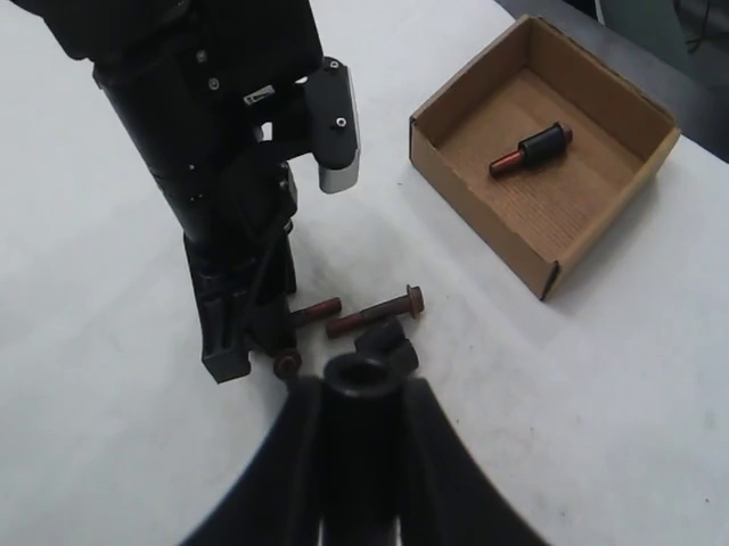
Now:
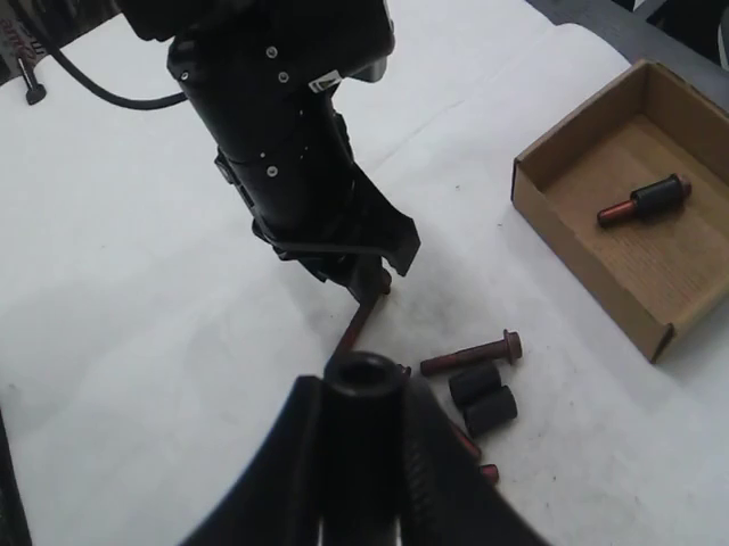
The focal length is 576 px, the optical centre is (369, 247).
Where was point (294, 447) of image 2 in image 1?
on the gripper
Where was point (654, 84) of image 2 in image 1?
[536, 38]
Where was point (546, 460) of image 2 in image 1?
[449, 403]
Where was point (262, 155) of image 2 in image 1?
moved
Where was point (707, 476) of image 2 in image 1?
[595, 402]
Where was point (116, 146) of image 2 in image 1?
out of view
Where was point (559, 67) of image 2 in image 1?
[450, 25]
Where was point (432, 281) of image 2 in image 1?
[335, 243]
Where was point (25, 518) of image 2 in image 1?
out of view
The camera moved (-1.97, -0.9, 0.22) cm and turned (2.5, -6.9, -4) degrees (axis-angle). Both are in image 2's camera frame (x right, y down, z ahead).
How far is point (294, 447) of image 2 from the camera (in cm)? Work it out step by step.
Same point in image 1: it moves with the camera, so can't triangulate
Estimated depth: about 9.5 cm
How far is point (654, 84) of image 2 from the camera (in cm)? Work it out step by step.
Same point in image 1: (536, 38)
Lens distortion: small
Corrected for the turn = (536, 38) rotated by (-2.5, 6.9, 4) degrees = (625, 72)
Shift in x = 625 - 654 = -29 px
Pixels from centre = 625 - 369 = 256 px
Depth = (focal length * move right - pixels from centre * move ahead) / shift = (576 * (-1.97) - 256 * 0.22) / (-29) = (-1134.72 - 56.32) / (-29) = -1191.04 / (-29) = 41.1 cm
